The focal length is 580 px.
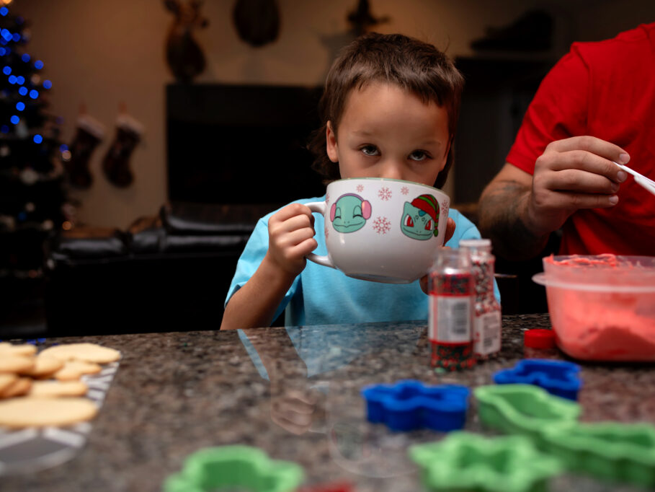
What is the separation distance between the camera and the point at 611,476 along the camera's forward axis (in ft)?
1.26

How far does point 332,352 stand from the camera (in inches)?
27.4

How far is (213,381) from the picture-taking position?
58 cm

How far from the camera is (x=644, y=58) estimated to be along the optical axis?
3.92 ft

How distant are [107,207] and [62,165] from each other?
57 cm

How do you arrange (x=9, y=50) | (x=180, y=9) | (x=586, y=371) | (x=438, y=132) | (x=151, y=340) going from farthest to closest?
1. (x=180, y=9)
2. (x=9, y=50)
3. (x=438, y=132)
4. (x=151, y=340)
5. (x=586, y=371)

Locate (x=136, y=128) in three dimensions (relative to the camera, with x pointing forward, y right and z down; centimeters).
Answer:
(543, -180, -111)

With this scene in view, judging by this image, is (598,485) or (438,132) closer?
(598,485)

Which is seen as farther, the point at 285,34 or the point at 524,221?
the point at 285,34

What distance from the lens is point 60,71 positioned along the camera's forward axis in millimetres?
5346

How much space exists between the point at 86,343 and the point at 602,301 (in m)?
0.63

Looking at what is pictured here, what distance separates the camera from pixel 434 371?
0.61m

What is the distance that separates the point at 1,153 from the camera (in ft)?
14.5

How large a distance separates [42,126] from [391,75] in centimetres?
443

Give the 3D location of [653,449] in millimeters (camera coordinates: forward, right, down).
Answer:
(387, 215, 135)

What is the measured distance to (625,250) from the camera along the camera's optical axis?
1.18m

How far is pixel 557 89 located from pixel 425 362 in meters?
0.86

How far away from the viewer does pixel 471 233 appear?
120 centimetres

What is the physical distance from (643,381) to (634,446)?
0.20 m

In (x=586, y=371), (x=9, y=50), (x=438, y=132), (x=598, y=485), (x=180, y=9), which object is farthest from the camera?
(x=180, y=9)

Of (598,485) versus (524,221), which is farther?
(524,221)

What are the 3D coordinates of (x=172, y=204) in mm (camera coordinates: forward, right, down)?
(2142, -576, -154)

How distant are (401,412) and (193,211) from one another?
5.76 ft
